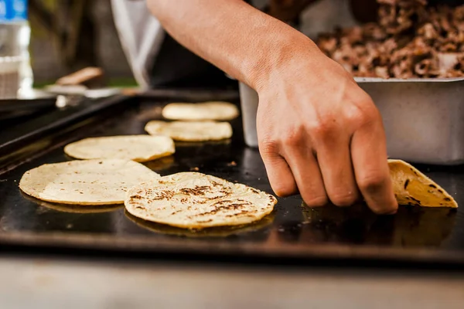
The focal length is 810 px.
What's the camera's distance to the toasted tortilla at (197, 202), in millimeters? I'd say 759 mm.
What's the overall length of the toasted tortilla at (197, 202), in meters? Somewhere around 0.138 m.
